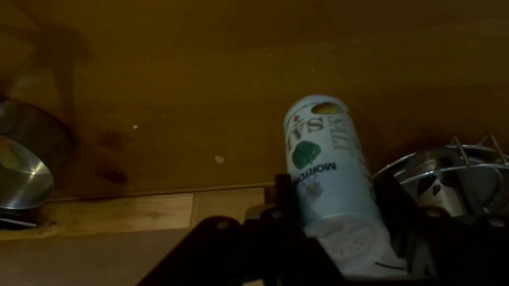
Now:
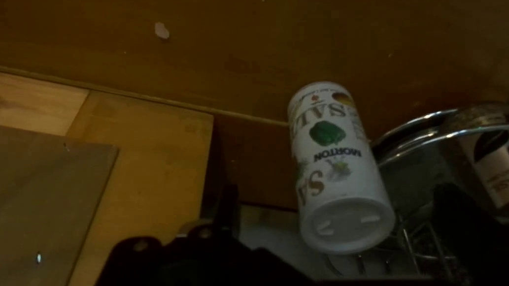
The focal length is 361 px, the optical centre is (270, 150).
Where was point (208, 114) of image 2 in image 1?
[260, 188]
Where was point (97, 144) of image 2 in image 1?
hidden
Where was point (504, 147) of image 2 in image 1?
[431, 187]
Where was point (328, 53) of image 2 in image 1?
hidden
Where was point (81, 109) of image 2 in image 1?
[192, 207]
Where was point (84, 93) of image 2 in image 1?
[192, 195]
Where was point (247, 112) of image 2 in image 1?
hidden
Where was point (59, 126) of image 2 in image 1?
[184, 222]
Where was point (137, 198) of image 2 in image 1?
hidden
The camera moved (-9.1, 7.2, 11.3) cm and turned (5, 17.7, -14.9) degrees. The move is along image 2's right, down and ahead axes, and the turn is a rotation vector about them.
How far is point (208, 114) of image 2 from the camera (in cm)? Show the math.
In image 1: (260, 188)
Lens distortion: small
Without the rotation = (260, 188) rotated by (-5, -17.7, 14.9) degrees = (129, 204)
Shift in y = 204 - 114 = 90 px
Pixels from centre = 204 - 150 = 54 px
Depth = (focal length * move down - pixels from centre * move ahead) / shift = (361 * 7.2 - 54 * 11.3) / 90 = (2599.2 - 610.2) / 90 = 1989 / 90 = 22.1 cm
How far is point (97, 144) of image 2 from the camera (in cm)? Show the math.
In image 1: hidden, so can't triangulate
Estimated depth ≈ 18.1 cm
